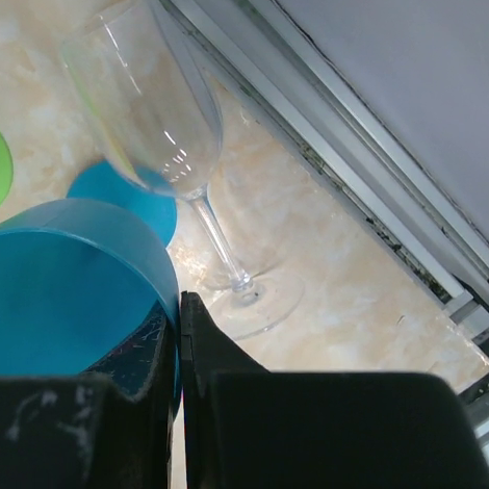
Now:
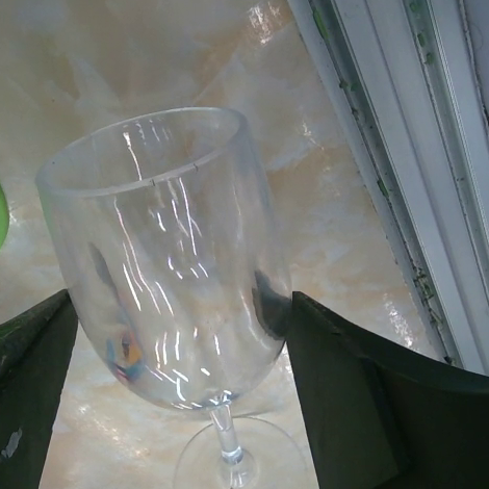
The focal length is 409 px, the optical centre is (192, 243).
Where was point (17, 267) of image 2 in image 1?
[23, 197]
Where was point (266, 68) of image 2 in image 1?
[126, 23]
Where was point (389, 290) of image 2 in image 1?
[266, 147]
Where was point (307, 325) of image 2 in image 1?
on the gripper
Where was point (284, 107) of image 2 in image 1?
[144, 42]
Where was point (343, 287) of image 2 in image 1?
[233, 153]
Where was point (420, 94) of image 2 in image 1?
[251, 31]
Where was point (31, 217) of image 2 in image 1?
[25, 156]
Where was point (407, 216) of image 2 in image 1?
[262, 99]
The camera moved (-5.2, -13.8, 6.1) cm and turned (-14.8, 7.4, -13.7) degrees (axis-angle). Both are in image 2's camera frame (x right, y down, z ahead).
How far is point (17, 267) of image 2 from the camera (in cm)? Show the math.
Same point in image 1: (23, 197)
Lens distortion: small
With the camera's turn undone = (23, 197) rotated by (14.8, -7.4, 13.7) degrees = (-28, 25)
Parallax in y = 25 - 267 = -242 px
Pixels from centre = 25 - 243 = -218 px
Depth = (focal length * move down - pixels from centre * move ahead) / parallax = (409 * (-13.8) - (-218) * 6.1) / (-242) = (-5644.2 - (-1329.8)) / (-242) = -4314.4 / (-242) = 17.8 cm
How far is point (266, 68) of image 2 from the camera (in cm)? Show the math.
Same point in image 1: (126, 23)
Lens distortion: small
With the camera's turn undone = (126, 23) rotated by (14.8, -7.4, 13.7) degrees = (133, -167)
Parallax in y = -167 - 68 = -235 px
Pixels from centre = -167 - 243 = -410 px
Depth = (focal length * move down - pixels from centre * move ahead) / parallax = (409 * (-13.8) - (-410) * 6.1) / (-235) = (-5644.2 - (-2501)) / (-235) = -3143.2 / (-235) = 13.4 cm
